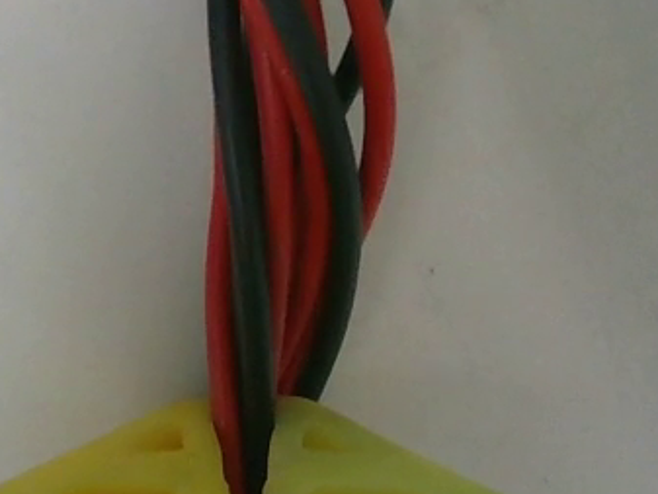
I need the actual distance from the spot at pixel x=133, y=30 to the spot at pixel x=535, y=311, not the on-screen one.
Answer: roughly 64 mm
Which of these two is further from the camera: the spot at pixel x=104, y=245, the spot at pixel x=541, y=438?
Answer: the spot at pixel x=541, y=438
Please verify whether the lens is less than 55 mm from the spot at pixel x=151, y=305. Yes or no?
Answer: no
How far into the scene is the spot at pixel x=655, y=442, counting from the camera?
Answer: roughly 118 mm
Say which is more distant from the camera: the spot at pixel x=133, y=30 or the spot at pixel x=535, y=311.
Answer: the spot at pixel x=535, y=311
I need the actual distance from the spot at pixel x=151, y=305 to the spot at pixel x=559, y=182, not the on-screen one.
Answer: roughly 55 mm
